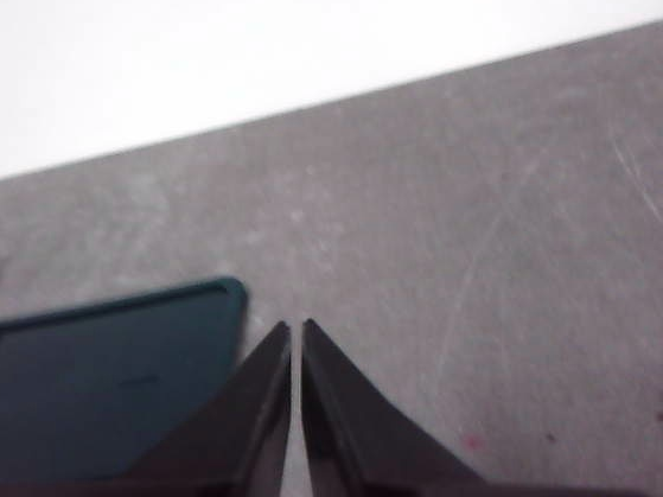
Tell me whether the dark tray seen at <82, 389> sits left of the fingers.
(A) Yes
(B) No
(A)

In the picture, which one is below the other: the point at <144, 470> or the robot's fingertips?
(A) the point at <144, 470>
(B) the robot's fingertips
(A)

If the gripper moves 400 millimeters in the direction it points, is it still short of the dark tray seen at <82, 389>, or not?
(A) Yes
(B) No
(B)

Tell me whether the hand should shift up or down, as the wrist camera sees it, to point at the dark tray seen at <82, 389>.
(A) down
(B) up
(A)

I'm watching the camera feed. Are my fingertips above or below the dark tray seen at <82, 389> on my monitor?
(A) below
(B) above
(B)

